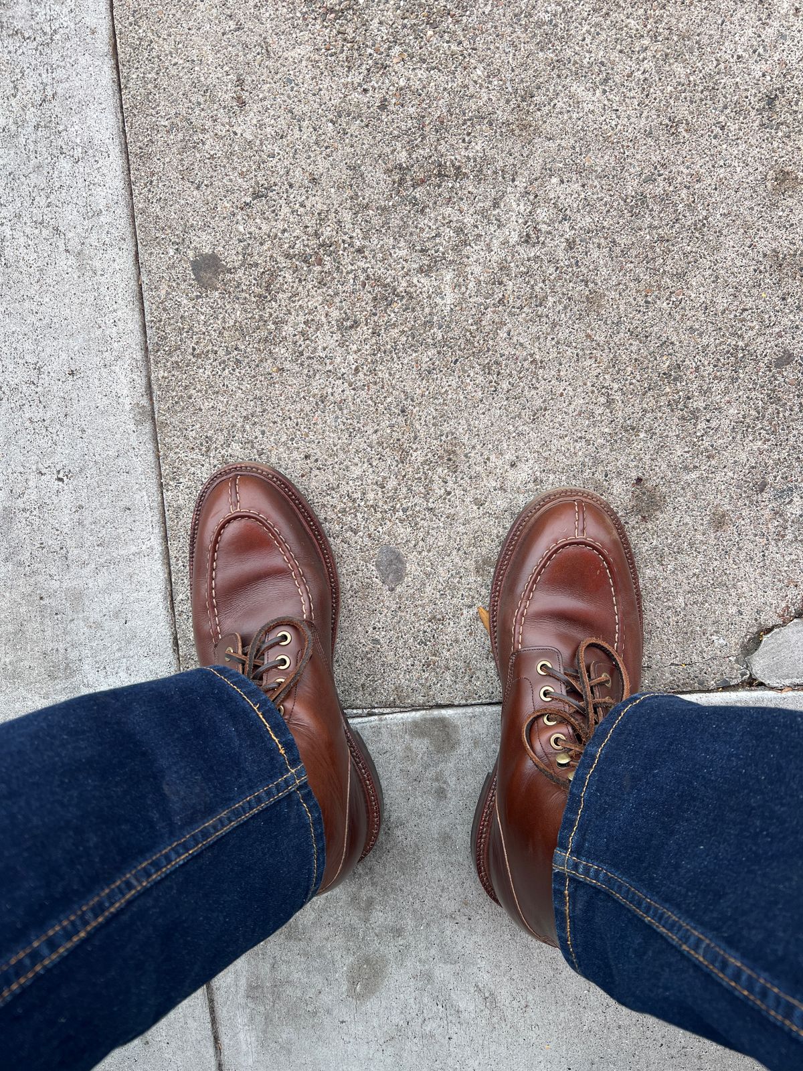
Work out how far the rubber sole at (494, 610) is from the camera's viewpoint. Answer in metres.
It's roughly 0.552 m from the lens.

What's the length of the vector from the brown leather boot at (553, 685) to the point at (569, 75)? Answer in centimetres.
It's about 42.5 cm.

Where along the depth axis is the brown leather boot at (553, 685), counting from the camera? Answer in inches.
20.6 in from the camera.

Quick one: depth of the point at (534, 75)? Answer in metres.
About 0.536 m.

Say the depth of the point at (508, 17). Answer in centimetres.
I'd estimate 53.5 cm.

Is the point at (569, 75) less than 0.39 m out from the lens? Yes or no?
No.

